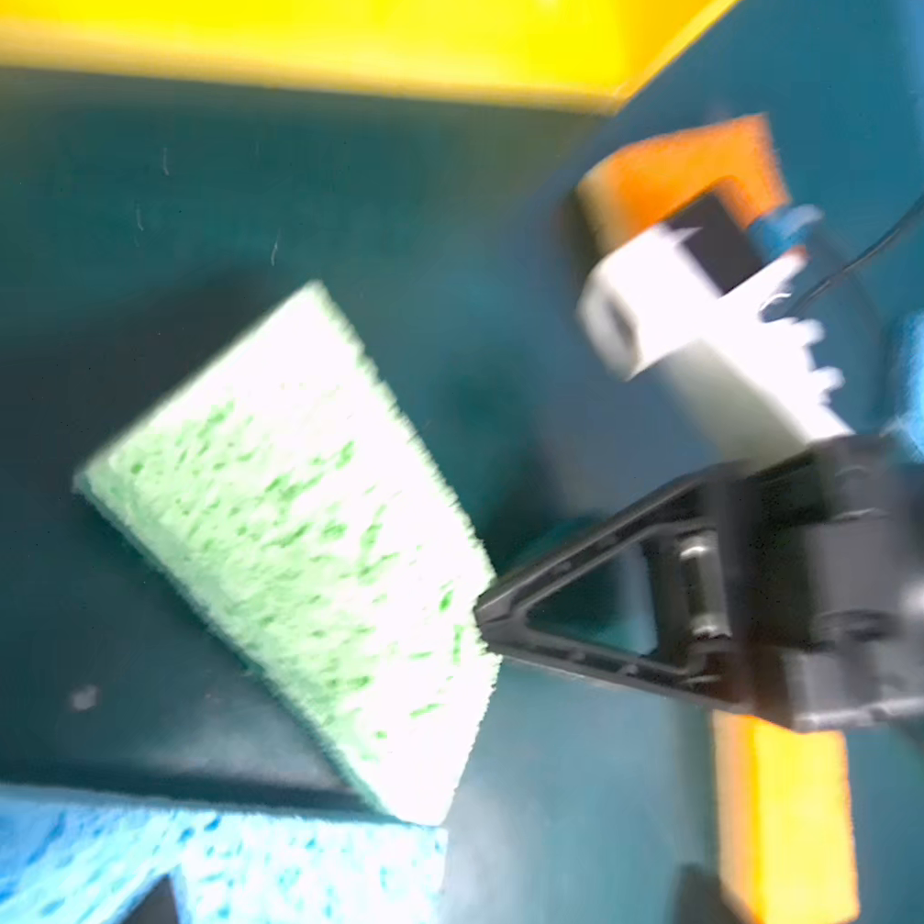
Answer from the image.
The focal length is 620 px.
If the photo is revealed on screen with a downward wipe, which of the green sponge at [270, 483] or the blue sponge at [306, 900] shows up first?
=> the green sponge
If the blue sponge at [306, 900] were dragged vertically to the bottom of the photo, would the bottom-right quarter contain it?
=> no
Treating the image as a 2D array with row 0 at the bottom, is the green sponge at [270, 483] in a lower-numbered row than the blue sponge at [306, 900]?
=> no
